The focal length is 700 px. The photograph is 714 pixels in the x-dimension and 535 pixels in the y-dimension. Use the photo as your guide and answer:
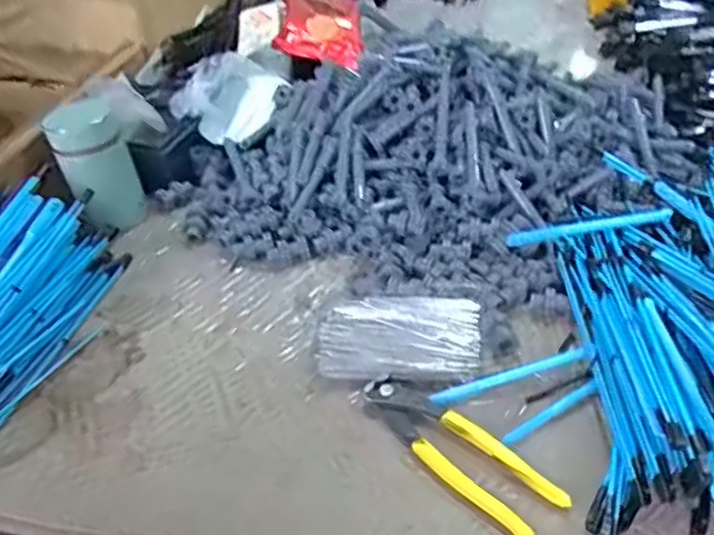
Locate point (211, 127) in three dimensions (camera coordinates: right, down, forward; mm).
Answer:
(-155, -148, 774)

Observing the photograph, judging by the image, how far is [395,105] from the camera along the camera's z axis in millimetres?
690

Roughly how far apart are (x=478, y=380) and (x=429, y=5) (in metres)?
0.766

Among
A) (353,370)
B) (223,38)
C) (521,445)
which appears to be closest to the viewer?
(521,445)

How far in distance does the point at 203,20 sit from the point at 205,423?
1.899ft

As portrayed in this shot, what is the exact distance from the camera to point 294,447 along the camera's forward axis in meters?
0.494

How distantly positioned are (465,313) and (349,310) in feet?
0.325

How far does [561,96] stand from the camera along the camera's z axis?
68.9 cm

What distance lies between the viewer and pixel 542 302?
0.575 m

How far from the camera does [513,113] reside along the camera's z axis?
26.49 inches

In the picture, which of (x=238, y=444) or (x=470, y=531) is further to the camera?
(x=238, y=444)

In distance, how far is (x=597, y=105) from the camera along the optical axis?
0.677m

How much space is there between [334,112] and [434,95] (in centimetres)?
10.5

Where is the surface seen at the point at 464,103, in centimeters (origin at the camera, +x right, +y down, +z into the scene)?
(10.6, -16.0, 69.5)

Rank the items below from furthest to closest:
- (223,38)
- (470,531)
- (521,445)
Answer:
(223,38) > (521,445) > (470,531)

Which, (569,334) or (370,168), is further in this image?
(370,168)

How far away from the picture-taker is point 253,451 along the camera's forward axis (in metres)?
0.496

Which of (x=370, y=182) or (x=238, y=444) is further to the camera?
(x=370, y=182)

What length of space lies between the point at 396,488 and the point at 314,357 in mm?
136

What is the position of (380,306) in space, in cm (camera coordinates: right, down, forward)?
(2.0, 3.3, 58.4)

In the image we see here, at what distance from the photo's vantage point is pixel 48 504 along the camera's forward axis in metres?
0.484

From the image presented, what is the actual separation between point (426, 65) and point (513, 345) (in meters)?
0.312

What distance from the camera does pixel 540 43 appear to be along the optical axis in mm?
980
